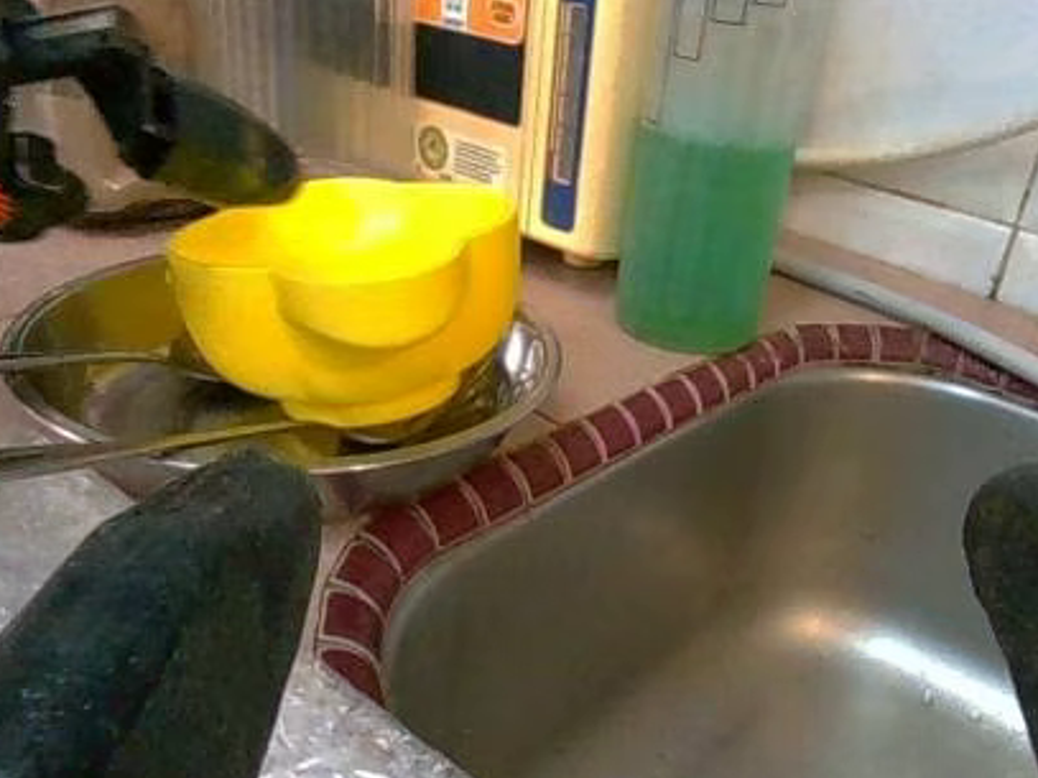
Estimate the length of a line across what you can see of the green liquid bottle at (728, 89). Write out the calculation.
True span ≈ 5.5 cm
Edge pixels: (657, 77), (808, 103)
Span in pixels = √((808 − 657)² + (103 − 77)²) = 153 px
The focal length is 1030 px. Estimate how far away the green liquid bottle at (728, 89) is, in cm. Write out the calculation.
Distance = focal length × true span / span in pixels = 1030 × 5.5 / 153 = 37.0 cm
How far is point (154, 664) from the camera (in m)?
0.07
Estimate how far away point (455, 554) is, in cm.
29.6
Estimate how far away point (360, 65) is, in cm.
44.6
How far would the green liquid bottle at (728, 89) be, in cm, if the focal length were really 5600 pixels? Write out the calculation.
Distance = focal length × true span / span in pixels = 5600 × 5.5 / 153 = 201.3 cm
